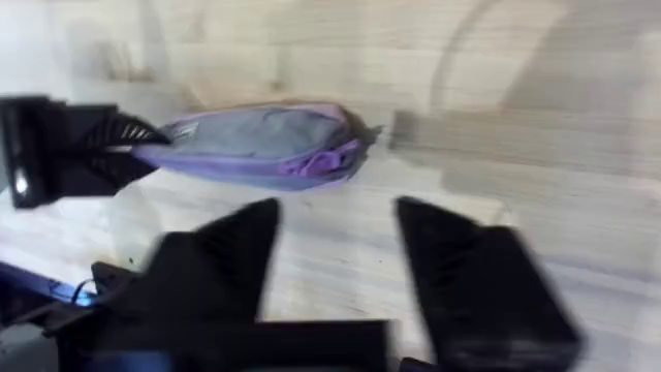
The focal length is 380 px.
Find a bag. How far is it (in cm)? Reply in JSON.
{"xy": [281, 148], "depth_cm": 30.1}
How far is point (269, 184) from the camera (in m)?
0.325
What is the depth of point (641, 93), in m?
0.276
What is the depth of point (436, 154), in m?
0.348
